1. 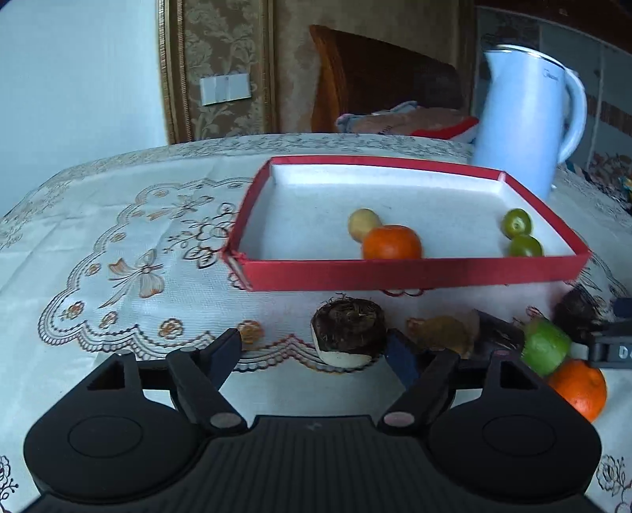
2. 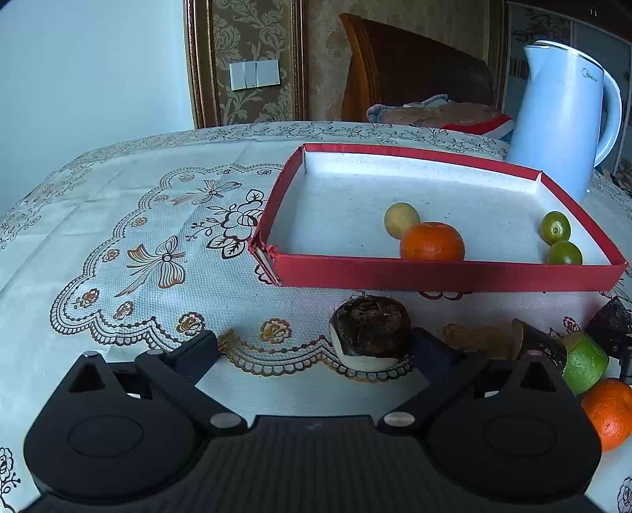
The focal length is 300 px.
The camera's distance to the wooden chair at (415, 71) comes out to 116.0 cm.
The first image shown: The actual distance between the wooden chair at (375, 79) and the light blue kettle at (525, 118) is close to 112.2 cm.
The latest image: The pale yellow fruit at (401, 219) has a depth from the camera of 21.4 cm.
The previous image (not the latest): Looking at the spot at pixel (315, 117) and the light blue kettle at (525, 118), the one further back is the spot at pixel (315, 117).
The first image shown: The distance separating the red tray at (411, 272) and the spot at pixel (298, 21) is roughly 119.7 cm.
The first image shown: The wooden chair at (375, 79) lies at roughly 119.8 cm from the camera.
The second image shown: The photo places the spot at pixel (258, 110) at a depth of 86.0 cm.
